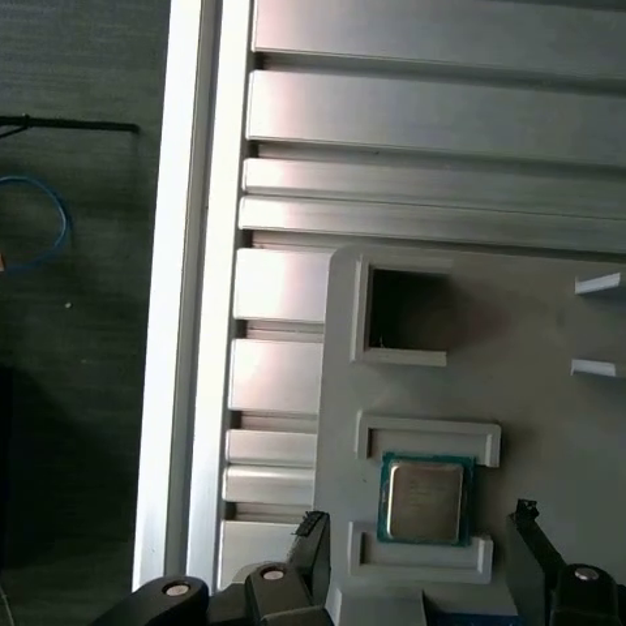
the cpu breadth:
3.6 centimeters
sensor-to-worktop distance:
23.0 centimeters
